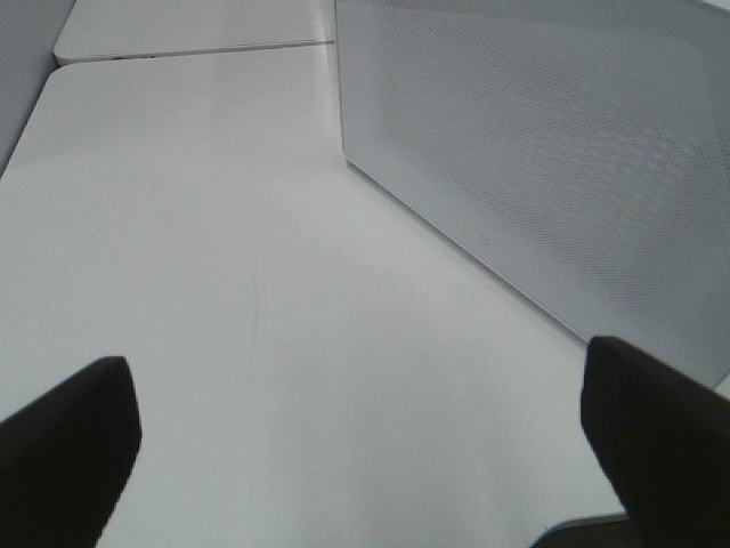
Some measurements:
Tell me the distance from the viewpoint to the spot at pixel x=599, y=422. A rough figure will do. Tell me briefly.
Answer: Maybe 5 inches.
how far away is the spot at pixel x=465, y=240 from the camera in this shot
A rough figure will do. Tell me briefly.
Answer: About 18 inches.
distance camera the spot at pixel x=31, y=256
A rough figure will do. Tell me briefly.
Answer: I'd estimate 19 inches.
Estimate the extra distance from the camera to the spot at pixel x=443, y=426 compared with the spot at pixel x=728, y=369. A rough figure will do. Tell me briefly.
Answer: The spot at pixel x=443, y=426 is 3 inches farther back.
